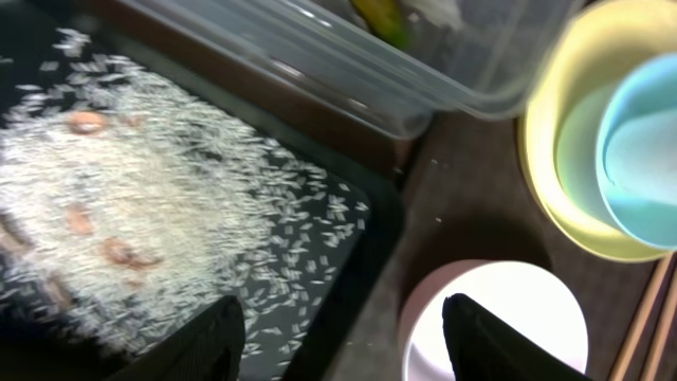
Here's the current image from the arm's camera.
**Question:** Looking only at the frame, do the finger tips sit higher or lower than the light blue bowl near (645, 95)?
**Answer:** lower

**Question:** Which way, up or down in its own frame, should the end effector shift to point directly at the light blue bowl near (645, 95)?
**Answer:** up

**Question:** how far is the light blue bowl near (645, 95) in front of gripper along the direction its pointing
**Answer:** 0.163 meters

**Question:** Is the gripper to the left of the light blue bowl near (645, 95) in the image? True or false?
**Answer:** true

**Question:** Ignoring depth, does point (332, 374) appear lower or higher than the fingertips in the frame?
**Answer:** lower

